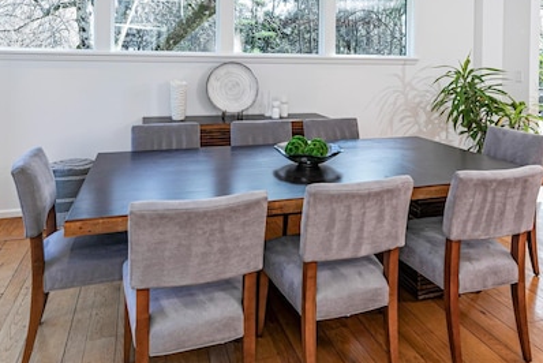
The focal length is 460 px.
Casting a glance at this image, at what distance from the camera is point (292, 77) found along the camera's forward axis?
182 inches

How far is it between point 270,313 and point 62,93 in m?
2.79

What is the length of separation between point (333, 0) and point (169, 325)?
3.99 m

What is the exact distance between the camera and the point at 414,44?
504 centimetres

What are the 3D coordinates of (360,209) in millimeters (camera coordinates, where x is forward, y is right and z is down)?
(1719, 335, 101)

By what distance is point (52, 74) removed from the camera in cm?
398

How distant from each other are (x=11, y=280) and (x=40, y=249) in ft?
3.97

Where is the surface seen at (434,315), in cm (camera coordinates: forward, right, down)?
(252, 88, 72)

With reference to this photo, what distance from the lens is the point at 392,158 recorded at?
266 cm

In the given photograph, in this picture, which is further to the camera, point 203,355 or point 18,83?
point 18,83

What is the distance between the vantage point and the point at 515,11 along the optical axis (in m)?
5.06

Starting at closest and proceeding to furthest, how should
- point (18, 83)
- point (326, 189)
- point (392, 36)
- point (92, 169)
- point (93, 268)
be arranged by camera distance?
point (326, 189) < point (93, 268) < point (92, 169) < point (18, 83) < point (392, 36)

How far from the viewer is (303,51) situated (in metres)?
4.76

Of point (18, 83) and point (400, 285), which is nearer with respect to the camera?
point (400, 285)

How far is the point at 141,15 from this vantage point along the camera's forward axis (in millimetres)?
4214

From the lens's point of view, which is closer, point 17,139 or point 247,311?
point 247,311

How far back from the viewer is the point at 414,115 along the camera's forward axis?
17.1ft

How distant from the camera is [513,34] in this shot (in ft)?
16.8

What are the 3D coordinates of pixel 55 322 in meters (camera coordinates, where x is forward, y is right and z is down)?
(2.47, -1.11, 0.72)

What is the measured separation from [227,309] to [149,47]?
129 inches

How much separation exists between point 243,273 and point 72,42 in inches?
131

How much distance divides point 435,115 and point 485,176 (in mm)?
3718

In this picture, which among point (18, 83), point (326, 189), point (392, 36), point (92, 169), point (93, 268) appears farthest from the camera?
point (392, 36)
